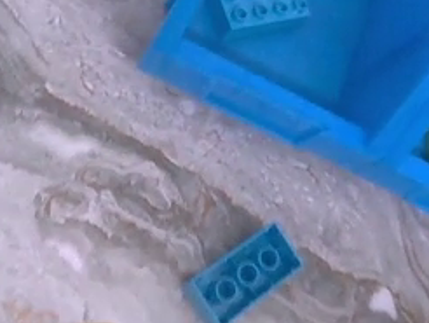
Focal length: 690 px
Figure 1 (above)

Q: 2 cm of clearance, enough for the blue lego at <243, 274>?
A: Nope.
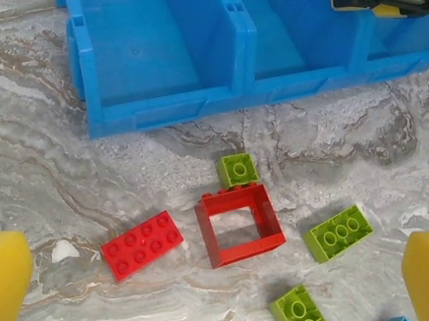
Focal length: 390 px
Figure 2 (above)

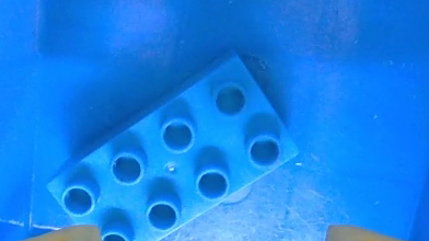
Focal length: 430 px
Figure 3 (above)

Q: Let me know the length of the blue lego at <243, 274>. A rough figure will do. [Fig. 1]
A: 7 cm.
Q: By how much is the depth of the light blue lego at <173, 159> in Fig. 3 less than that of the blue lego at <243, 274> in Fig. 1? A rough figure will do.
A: 28 cm.
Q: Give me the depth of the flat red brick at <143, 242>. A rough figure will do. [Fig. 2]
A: 33 cm.
